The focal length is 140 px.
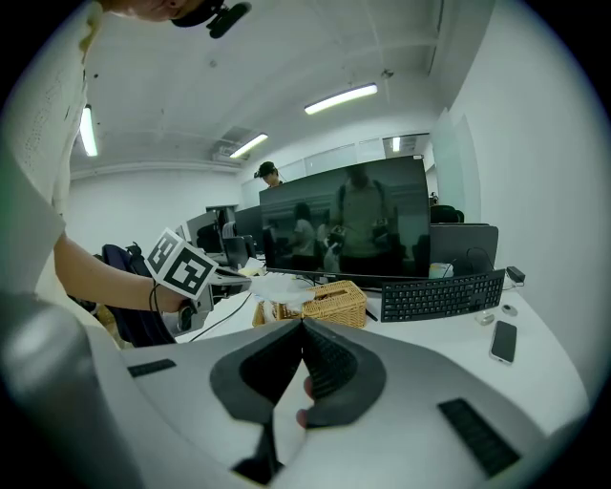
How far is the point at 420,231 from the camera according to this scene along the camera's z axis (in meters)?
0.328

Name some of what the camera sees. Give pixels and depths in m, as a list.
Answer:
- drawn tissue [283,287]: 0.322 m
- tissue box [323,304]: 0.363 m

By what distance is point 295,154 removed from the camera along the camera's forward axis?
9.491ft

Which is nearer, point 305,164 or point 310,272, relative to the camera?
point 310,272

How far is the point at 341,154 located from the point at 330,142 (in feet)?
1.080

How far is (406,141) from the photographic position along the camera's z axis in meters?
1.929

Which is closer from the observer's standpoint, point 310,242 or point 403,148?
point 310,242

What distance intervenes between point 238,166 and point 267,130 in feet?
4.748

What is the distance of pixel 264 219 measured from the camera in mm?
599

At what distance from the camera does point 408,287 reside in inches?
13.02

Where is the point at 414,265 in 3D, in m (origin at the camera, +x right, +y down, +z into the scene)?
(0.310, 0.049, 0.346)

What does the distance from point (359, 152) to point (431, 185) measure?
147.6cm

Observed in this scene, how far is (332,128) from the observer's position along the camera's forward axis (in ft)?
7.628

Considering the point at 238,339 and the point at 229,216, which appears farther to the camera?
the point at 229,216

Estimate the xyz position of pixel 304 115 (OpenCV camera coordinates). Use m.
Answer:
(-0.007, -2.835, 2.447)

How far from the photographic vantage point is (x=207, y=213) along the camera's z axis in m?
0.860

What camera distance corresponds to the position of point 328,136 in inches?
95.06

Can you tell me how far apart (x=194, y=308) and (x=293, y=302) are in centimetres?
19.8
